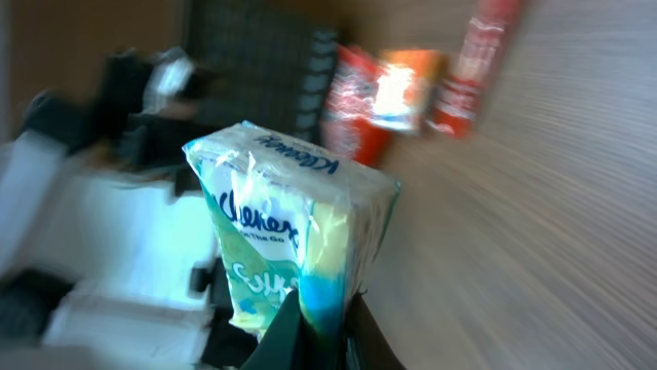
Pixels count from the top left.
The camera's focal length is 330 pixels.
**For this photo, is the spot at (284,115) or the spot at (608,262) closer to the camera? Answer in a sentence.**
Between the spot at (284,115) and the spot at (608,262), the lens is nearest to the spot at (608,262).

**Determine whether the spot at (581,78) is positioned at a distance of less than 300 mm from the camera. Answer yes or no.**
Yes

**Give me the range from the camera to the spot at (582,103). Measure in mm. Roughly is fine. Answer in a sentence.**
The distance between the lens and the spot at (582,103) is 171 mm.

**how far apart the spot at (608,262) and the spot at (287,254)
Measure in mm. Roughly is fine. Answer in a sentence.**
The spot at (608,262) and the spot at (287,254) are 147 mm apart.

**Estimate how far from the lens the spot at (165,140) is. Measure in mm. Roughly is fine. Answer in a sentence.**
The camera is separated from the spot at (165,140) by 343 mm.

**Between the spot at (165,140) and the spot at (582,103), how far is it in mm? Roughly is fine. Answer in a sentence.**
As the crow flies, the spot at (582,103) to the spot at (165,140) is 344 mm.

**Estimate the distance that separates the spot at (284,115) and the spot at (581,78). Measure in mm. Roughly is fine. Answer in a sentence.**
The segment joining the spot at (284,115) and the spot at (581,78) has a length of 486 mm.

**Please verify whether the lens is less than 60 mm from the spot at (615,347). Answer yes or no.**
No

